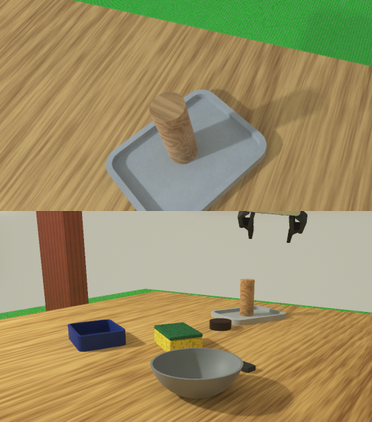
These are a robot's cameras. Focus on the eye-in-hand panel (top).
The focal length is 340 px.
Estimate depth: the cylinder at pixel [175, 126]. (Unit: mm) 319
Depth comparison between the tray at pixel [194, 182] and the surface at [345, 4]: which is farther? surface at [345, 4]
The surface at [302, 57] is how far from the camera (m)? 0.446
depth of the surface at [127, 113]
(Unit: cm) 44.0
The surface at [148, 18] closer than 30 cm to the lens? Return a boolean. False
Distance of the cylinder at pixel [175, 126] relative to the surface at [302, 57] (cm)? 22.6
